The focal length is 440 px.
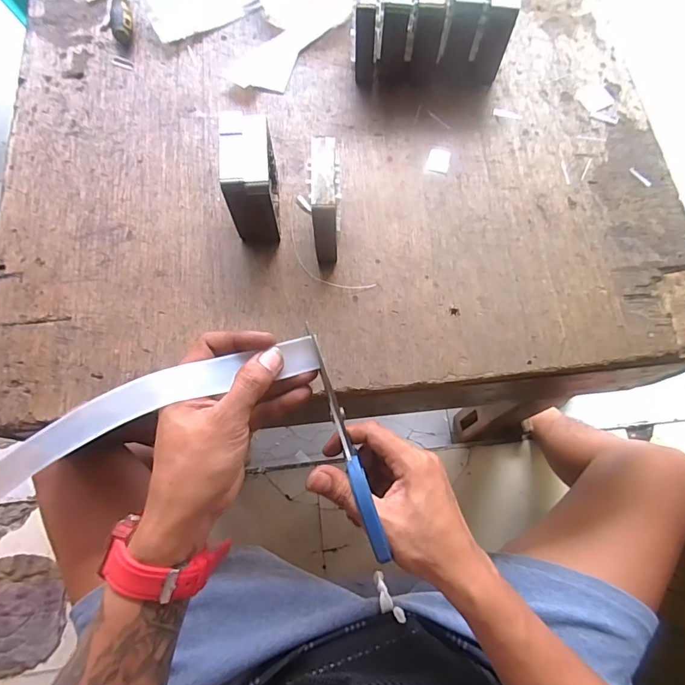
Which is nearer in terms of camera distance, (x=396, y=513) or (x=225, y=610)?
(x=396, y=513)

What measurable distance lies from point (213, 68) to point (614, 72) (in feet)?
1.414

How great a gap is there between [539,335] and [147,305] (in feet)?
1.125

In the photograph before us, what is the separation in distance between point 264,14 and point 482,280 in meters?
0.389

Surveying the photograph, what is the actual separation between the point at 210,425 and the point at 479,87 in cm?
43.6

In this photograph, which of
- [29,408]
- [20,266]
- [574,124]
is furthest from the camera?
[574,124]

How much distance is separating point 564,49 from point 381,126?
0.765 feet

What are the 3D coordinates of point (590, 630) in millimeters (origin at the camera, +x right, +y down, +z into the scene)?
(236, 274, 397)

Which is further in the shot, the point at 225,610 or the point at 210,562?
the point at 225,610

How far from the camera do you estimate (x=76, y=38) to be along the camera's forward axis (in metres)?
0.494

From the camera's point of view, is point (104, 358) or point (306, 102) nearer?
point (104, 358)

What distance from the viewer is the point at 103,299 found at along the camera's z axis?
393mm

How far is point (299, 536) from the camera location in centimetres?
76.9

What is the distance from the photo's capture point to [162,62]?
0.483m

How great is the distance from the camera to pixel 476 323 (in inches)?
15.01

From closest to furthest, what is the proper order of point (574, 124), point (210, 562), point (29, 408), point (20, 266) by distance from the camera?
point (210, 562) < point (29, 408) < point (20, 266) < point (574, 124)

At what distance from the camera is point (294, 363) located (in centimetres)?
32.0

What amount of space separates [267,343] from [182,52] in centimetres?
37.6

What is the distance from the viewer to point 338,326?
0.382 metres

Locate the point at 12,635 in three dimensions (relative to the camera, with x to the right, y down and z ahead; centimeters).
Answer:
(-56.1, 50.0, 73.8)

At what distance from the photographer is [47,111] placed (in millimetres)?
461

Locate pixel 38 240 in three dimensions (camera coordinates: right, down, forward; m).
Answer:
(-0.277, -0.092, 0.413)

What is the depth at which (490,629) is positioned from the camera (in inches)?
11.66
